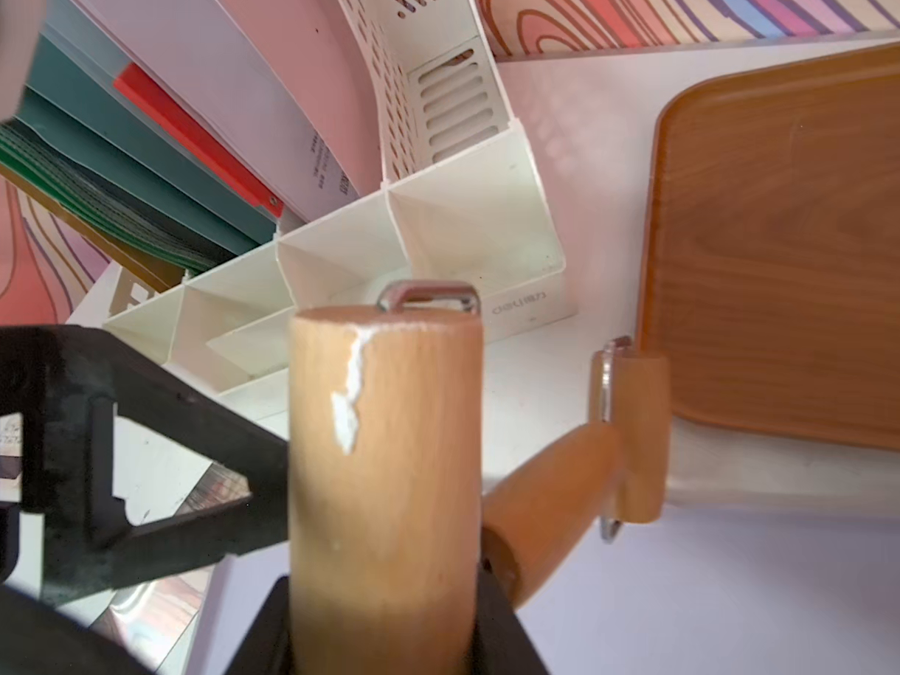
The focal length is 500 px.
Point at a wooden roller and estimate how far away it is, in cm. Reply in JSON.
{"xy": [385, 370], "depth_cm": 7.3}
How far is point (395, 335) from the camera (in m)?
0.073
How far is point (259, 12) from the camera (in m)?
0.255
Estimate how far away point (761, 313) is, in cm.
25.4
